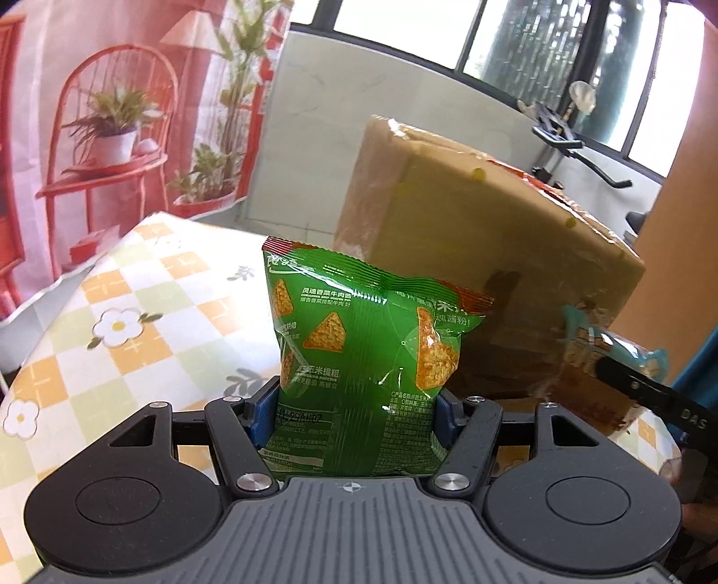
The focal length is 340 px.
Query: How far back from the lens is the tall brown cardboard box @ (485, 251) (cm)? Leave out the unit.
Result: 20.8
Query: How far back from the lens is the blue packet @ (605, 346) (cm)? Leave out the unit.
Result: 19.2
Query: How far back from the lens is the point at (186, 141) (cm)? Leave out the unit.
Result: 80.2
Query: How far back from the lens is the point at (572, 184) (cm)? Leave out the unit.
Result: 122.5
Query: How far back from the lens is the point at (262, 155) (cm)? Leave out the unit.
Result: 128.2
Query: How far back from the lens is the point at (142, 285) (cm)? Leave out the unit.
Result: 29.2
